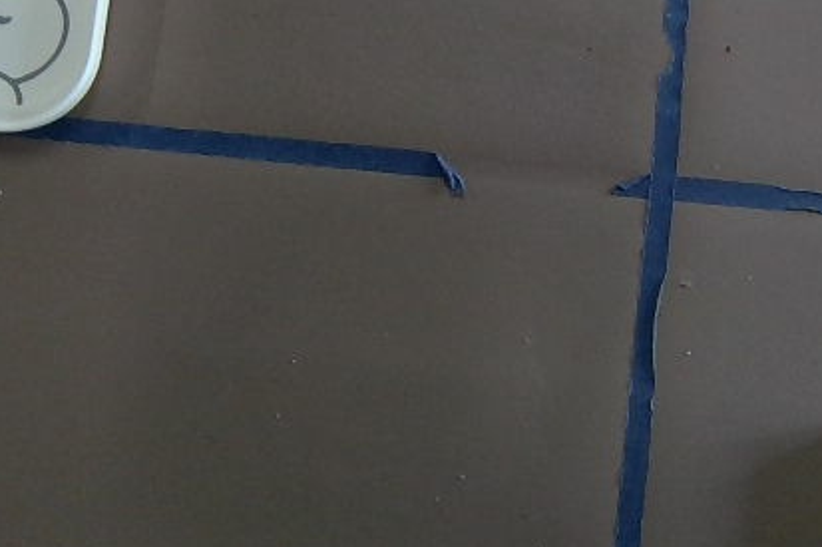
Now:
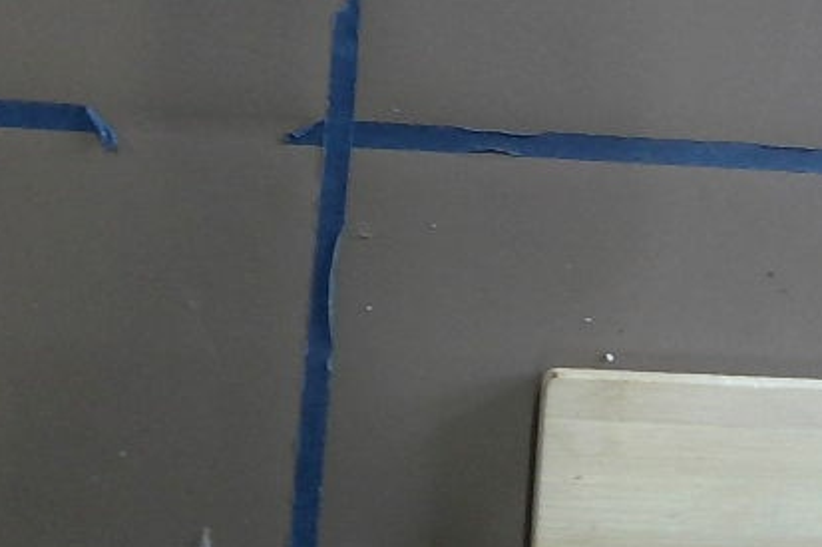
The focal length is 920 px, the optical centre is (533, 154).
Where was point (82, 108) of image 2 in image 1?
[432, 155]
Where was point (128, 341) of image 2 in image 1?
[469, 372]
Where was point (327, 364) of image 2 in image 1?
[649, 404]
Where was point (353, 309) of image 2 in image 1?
[674, 353]
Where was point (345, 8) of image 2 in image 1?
[670, 71]
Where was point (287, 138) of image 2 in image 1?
[616, 190]
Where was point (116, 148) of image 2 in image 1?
[462, 193]
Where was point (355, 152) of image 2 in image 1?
[677, 205]
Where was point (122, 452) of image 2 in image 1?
[461, 475]
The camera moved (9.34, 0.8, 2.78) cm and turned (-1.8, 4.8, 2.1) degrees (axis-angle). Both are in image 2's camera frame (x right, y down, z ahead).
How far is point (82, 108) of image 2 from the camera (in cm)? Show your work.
Same point in image 1: (432, 155)
Lens distortion: small
With the camera's turn undone = (432, 155) rotated by (1.8, -4.8, -2.1) degrees = (353, 131)
Shift in x = 353 - 82 = 271 px
Pixels from centre = 353 - 533 = -180 px
Depth = (focal length · move right - pixels from centre · move ahead) / shift = (920 · 9.34 - (-180) · 2.78) / 271 = (8592.8 - (-500.4)) / 271 = 9093.2 / 271 = 33.6 cm
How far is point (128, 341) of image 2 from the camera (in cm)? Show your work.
Same point in image 1: (469, 372)
Lens distortion: small
With the camera's turn undone = (469, 372) rotated by (1.8, -4.8, -2.1) degrees = (399, 347)
Shift in x = 399 - 128 = 271 px
Pixels from centre = 399 - 533 = -134 px
Depth = (focal length · move right - pixels from centre · move ahead) / shift = (920 · 9.34 - (-134) · 2.78) / 271 = (8592.8 - (-372.52)) / 271 = 8965.32 / 271 = 33.1 cm
